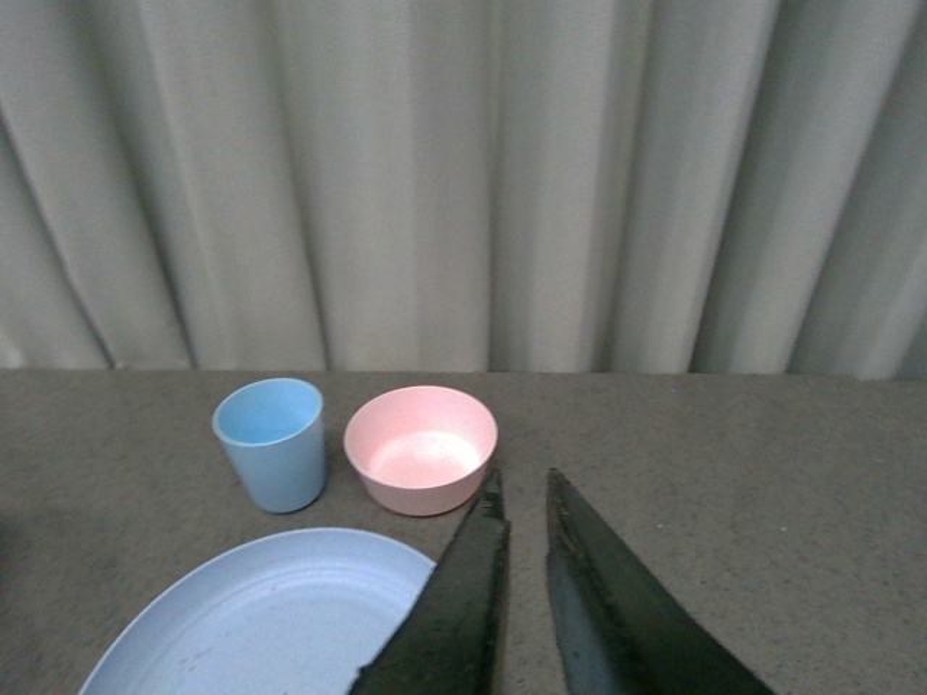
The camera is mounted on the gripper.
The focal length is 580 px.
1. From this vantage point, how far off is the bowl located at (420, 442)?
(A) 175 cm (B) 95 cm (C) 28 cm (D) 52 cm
D
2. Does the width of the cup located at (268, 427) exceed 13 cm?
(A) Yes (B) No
B
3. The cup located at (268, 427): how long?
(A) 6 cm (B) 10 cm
B
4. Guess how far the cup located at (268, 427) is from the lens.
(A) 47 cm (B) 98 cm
A
